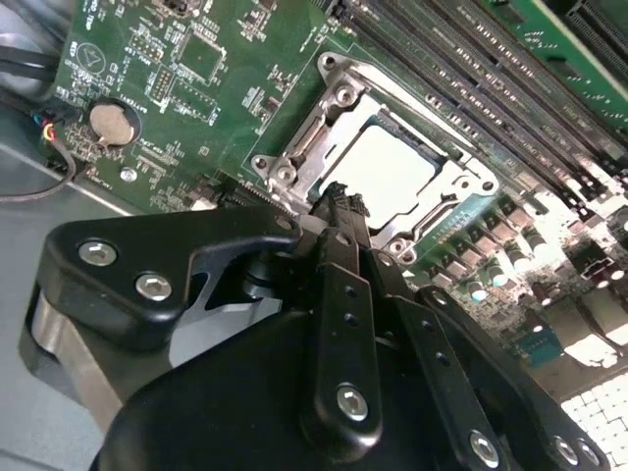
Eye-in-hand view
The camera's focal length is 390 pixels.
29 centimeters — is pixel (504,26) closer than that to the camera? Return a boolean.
True

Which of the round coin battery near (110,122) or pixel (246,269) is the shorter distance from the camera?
Pixel (246,269), I think.

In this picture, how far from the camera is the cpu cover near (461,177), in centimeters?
The camera is 17.7 centimeters from the cpu cover near (461,177).

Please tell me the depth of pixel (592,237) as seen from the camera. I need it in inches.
Roughly 7.8 inches.

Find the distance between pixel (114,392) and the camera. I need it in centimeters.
Around 6.1 centimeters.

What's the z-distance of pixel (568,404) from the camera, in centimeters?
I'd say 21.5 centimeters.

